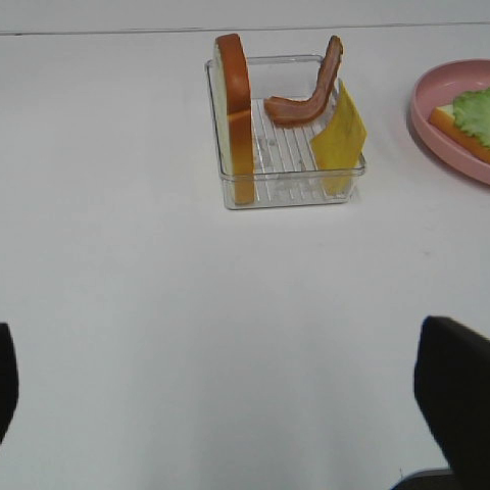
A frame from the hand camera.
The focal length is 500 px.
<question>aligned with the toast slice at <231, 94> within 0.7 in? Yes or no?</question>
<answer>no</answer>
